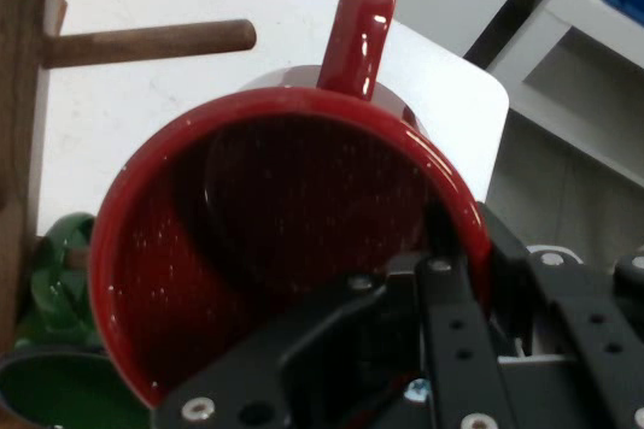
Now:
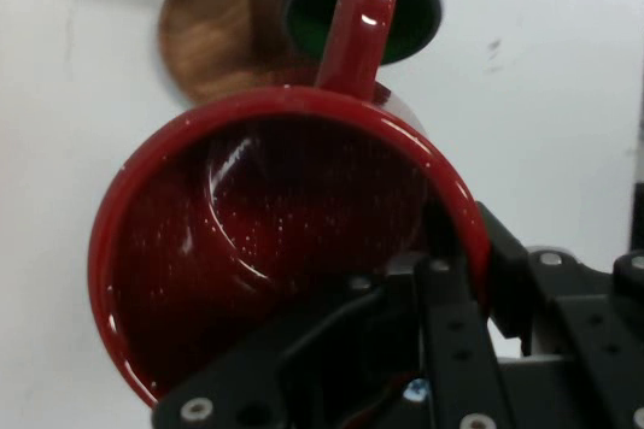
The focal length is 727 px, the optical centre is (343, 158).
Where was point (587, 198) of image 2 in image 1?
out of view
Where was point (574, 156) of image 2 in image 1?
out of view
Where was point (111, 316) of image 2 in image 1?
moved
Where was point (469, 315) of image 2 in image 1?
on the gripper
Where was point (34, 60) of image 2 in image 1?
out of view
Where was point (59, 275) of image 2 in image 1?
out of view
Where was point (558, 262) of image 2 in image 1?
on the gripper
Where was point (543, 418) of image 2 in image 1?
on the gripper
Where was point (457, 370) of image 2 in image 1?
on the gripper
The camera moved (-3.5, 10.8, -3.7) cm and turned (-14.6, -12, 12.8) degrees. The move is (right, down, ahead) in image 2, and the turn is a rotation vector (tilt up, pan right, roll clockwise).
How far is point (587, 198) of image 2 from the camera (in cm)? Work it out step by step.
Same point in image 1: out of view, so can't triangulate
Estimated depth: about 46.8 cm
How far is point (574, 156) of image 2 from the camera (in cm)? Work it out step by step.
Same point in image 1: out of view, so can't triangulate
Estimated depth: about 47.9 cm
